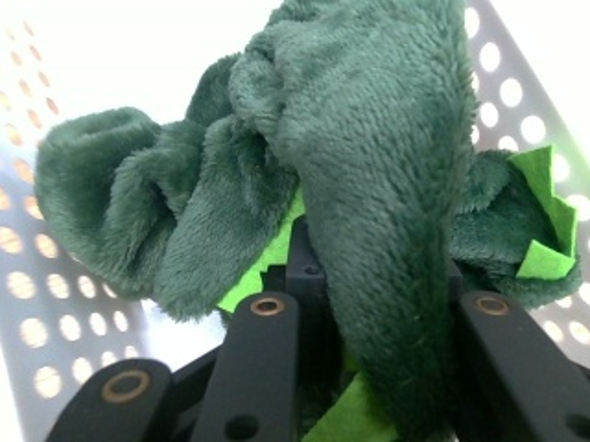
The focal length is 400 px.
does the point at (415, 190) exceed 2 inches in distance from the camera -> yes
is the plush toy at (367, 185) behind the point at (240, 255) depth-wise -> no
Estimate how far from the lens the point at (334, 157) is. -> 2.6 inches
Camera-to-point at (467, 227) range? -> 3.9 inches
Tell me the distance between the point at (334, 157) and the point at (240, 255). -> 1.7 inches
